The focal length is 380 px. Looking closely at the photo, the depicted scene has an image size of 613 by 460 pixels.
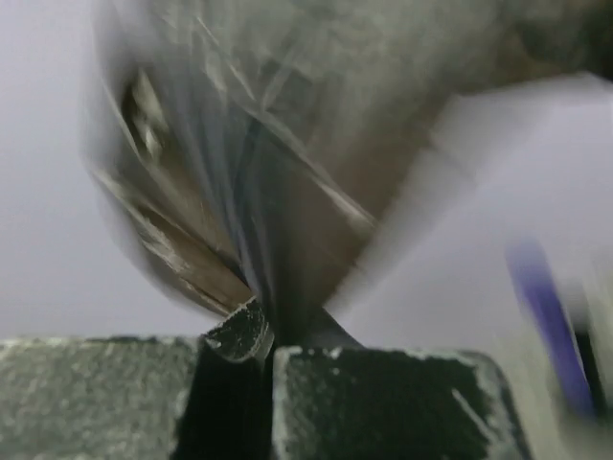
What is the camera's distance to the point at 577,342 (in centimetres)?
50.3

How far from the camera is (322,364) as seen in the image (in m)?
0.033

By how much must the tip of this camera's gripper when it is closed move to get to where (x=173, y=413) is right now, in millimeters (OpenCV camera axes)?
(-5, -2, -117)

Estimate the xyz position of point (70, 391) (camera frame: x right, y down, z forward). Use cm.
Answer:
(-2.0, 1.4, 3.2)

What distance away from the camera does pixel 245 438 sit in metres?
0.062

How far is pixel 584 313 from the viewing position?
495 mm

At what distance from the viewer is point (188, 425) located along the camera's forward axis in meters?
0.035

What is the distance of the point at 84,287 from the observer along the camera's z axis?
1.548ft

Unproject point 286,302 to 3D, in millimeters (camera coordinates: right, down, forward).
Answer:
(-5, 20, 106)

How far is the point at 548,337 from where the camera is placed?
49.3 cm

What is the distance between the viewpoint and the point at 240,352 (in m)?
0.071

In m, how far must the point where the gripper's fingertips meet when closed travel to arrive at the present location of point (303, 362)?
0.116

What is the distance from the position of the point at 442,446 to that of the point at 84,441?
2.8 centimetres

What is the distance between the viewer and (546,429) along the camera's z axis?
0.531 metres

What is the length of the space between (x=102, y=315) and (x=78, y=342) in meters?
0.520

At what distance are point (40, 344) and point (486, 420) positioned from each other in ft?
0.131

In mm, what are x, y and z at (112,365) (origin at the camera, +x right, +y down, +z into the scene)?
(-17, 12, 33)

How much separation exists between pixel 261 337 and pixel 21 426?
0.176 ft
